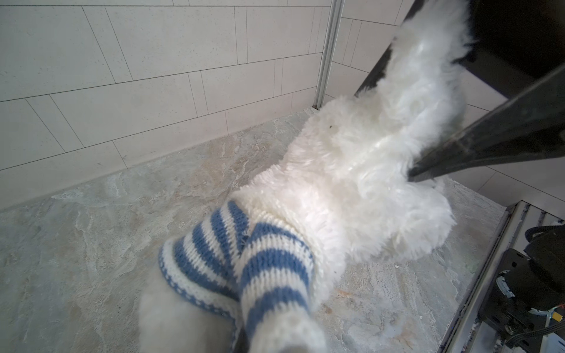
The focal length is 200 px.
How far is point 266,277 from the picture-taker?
0.07 metres

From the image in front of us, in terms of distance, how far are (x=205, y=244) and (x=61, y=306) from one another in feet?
1.36

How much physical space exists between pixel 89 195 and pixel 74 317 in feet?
0.93

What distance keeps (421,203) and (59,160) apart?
2.323 feet

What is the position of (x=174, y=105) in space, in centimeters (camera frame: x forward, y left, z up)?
(57.3, 28.6, 22.5)

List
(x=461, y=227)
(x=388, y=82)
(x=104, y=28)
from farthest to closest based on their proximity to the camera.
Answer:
(x=461, y=227) → (x=104, y=28) → (x=388, y=82)

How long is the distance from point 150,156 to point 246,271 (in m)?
0.65

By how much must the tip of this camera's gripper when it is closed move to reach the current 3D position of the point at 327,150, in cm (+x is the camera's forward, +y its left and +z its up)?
(1.3, -3.0, 7.0)

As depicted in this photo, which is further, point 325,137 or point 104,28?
point 104,28

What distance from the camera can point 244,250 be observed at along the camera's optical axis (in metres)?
0.08

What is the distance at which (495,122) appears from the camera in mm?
79

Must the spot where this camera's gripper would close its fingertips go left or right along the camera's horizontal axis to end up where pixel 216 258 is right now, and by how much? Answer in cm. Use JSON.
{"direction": "left", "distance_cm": 2.4}

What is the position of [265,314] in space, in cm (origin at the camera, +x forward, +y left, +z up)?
(6.1, 0.2, -3.7)

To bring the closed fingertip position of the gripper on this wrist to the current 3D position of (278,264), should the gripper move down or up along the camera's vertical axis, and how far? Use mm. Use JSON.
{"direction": "up", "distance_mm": 25}

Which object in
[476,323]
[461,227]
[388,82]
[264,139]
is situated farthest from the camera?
[264,139]

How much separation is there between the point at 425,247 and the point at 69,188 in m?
0.73

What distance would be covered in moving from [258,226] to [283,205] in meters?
0.01

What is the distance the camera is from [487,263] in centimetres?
40.5

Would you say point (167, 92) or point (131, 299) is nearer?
point (131, 299)

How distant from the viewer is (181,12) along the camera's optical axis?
476mm

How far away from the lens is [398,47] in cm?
10.2

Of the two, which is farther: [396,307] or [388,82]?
[396,307]

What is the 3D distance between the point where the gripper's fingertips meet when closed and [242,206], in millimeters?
45

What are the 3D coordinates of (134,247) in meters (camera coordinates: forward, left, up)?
(0.395, 0.277, -0.111)

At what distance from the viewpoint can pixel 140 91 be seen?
50.6cm

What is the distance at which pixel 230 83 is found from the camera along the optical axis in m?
0.64

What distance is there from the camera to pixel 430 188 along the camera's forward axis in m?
0.11
